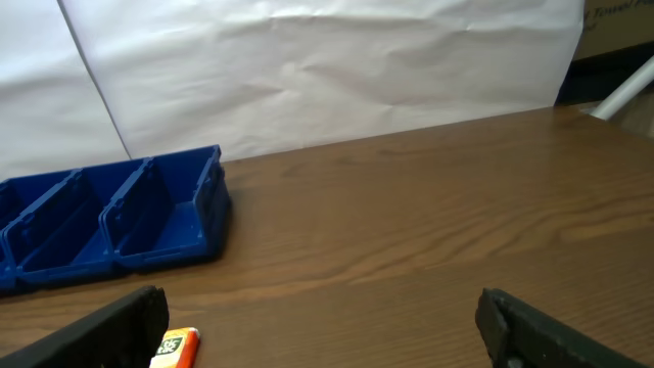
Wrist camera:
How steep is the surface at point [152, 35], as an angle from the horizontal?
About 87°.
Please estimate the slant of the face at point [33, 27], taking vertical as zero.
About 2°.
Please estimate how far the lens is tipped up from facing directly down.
About 60°.
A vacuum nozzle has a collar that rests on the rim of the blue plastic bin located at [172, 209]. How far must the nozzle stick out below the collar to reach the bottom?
About 7.7 centimeters.
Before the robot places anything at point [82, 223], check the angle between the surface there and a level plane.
About 88°.
